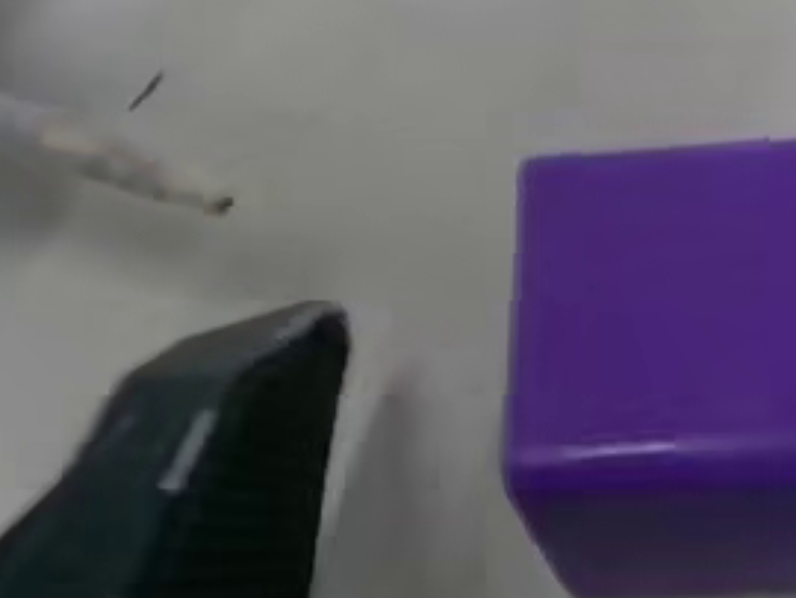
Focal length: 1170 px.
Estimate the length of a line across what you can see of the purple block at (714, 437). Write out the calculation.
Real size: about 3.6 cm
Endpoints: (700, 145), (723, 595)
Size in pixels = sqrt((723 - 700)^2 + (595 - 145)^2) = 451 px
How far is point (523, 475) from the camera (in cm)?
8.0
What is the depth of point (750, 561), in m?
0.09
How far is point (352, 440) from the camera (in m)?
0.11
